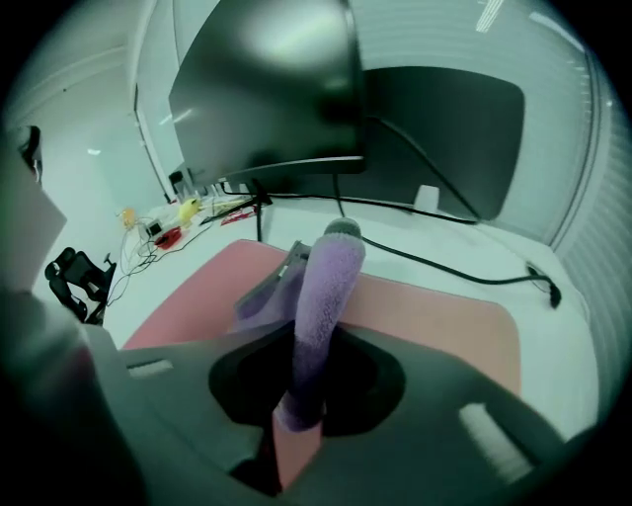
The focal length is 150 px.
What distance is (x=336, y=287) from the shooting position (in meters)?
0.077

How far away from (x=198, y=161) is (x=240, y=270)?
378 millimetres

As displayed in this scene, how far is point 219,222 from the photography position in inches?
15.74

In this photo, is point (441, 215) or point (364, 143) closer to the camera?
point (364, 143)

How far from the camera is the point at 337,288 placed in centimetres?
7.7

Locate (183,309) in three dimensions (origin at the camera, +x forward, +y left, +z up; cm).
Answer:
(17.1, 19.4, -9.0)

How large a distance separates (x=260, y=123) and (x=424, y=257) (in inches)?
11.55

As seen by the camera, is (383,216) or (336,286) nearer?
(336,286)

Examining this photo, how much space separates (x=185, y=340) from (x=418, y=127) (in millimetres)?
456

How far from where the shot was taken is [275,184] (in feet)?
1.489

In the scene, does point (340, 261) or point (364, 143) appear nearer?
point (340, 261)

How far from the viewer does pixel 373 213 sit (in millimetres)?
288

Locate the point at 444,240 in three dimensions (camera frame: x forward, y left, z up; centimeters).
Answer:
(19.6, -21.0, 1.4)

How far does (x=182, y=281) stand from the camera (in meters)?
0.230

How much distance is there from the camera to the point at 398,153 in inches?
8.70

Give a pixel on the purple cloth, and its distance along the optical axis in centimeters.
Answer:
(322,296), 7.6 centimeters

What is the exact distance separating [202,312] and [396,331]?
23.0cm

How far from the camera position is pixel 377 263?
19.1cm
